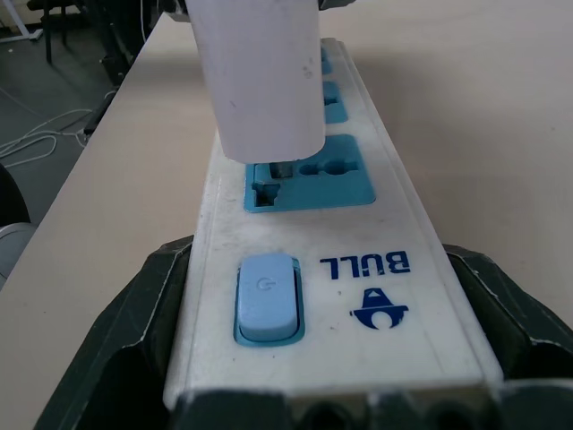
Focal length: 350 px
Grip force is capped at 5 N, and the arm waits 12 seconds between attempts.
Prompt: Quick one: depth of the charger located at <264, 71>?
Response: roughly 65 mm

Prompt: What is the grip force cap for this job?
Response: The grip force is capped at 5 N.

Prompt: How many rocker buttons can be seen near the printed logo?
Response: Just one

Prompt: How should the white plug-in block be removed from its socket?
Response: Grip it firmly by its sides and pull it straight out while keeping its base steady.

Prompt: depth of the strip located at <394, 225>
Response: roughly 79 mm

Prompt: Work out how far the charger located at <264, 71> is from the strip located at <394, 225>.
Response: roughly 43 mm

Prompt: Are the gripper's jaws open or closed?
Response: Open

